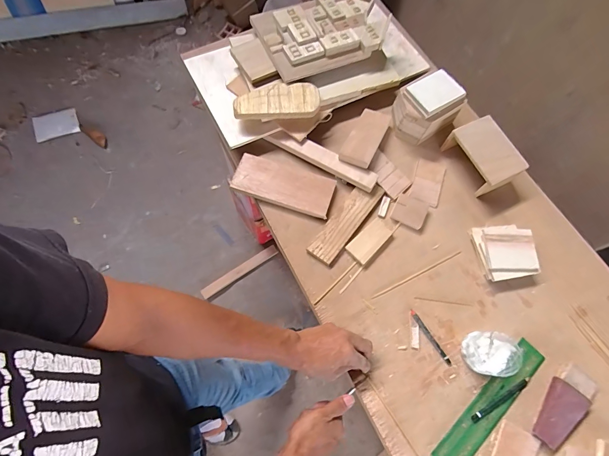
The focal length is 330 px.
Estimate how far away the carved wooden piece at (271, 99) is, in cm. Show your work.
Opposite edges: (233, 103), (320, 99)
Actual size ≈ 17.7 cm
Size in pixels = √((320 - 233)² + (103 - 99)²) = 87 px
Distance = focal length · actual size / size in pixels = 330 · 17.7 / 87 = 67.1 cm
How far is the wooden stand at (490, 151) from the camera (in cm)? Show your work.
Opposite edges: (460, 126), (505, 184)
Actual size ≈ 14.9 cm
Size in pixels = √((505 - 460)² + (184 - 126)²) = 73 px
Distance = focal length · actual size / size in pixels = 330 · 14.9 / 73 = 67.4 cm
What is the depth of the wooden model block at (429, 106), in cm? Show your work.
Opposite edges: (395, 131), (458, 82)
Actual size ≈ 16.7 cm
Size in pixels = √((458 - 395)² + (131 - 82)²) = 80 px
Distance = focal length · actual size / size in pixels = 330 · 16.7 / 80 = 68.9 cm
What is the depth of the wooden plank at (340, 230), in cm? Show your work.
Opposite edges: (377, 185), (320, 260)
Actual size ≈ 18.3 cm
Size in pixels = √((377 - 320)² + (260 - 185)²) = 94 px
Distance = focal length · actual size / size in pixels = 330 · 18.3 / 94 = 64.2 cm
